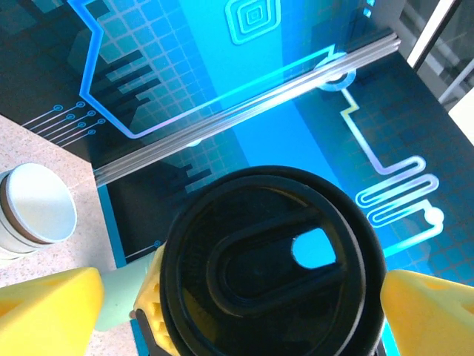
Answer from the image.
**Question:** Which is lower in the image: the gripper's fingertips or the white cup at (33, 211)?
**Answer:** the gripper's fingertips

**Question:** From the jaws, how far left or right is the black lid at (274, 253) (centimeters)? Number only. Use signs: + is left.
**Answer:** -1.2

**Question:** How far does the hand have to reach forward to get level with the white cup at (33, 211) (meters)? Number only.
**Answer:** 0.162

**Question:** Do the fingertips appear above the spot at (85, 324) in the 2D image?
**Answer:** yes

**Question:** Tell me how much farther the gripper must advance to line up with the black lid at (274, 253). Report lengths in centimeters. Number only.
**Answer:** 1.3

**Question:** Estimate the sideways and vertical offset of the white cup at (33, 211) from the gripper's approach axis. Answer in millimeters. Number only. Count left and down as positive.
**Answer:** [203, 84]

